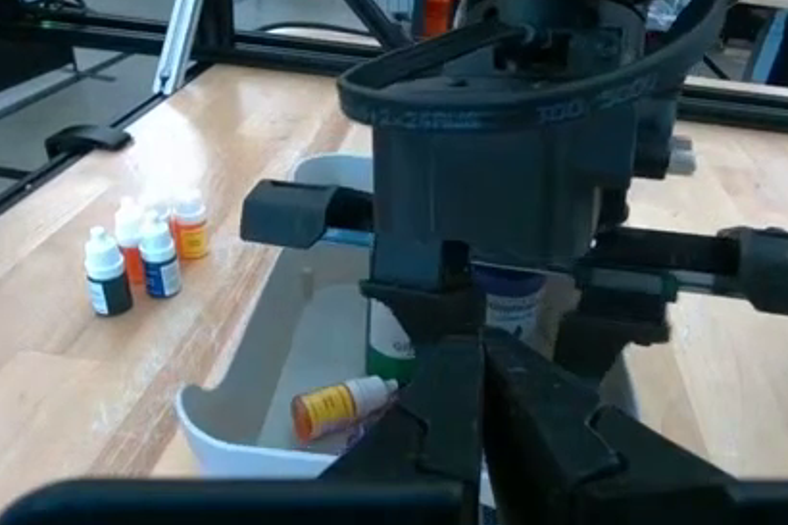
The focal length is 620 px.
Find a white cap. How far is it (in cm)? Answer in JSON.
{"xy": [104, 260], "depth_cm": 31.2}
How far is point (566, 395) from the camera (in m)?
0.077
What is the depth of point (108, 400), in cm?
27.8
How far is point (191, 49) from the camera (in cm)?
63.2
